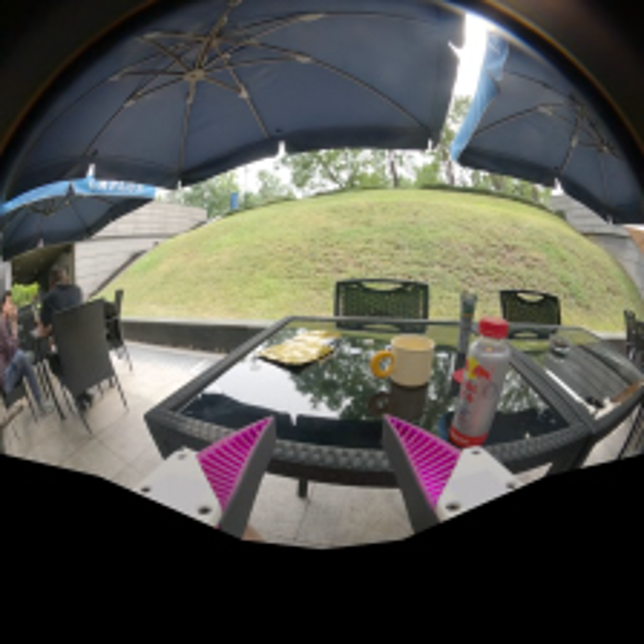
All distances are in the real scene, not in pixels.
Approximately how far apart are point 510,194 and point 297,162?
4534 mm

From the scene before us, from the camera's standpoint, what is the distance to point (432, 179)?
390.5 cm

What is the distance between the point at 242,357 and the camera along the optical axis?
648 millimetres

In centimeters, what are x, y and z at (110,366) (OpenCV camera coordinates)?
(-160.9, 34.3, 135.5)

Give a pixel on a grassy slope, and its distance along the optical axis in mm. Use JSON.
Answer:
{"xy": [346, 237], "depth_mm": 4054}

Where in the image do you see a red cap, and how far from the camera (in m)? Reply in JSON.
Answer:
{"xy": [493, 329], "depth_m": 0.246}

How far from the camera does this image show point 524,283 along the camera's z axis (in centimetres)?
291.2

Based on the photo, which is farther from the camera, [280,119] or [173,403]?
[280,119]

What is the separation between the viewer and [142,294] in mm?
4598

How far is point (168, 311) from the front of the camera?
4.068 meters

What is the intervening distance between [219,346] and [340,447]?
2876mm

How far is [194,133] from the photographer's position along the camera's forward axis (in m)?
1.485

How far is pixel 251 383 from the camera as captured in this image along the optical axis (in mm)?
506

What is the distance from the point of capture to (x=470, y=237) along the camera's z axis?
11.507 feet

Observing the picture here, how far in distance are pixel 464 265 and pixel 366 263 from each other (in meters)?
1.524

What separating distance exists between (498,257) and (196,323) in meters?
4.544

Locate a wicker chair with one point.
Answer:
(87, 346)

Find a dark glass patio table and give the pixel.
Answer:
[317, 421]

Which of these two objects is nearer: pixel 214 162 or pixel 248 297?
pixel 214 162

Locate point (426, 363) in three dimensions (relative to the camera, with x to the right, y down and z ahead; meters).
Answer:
(0.204, 0.083, 0.459)

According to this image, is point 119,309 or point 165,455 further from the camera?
point 119,309
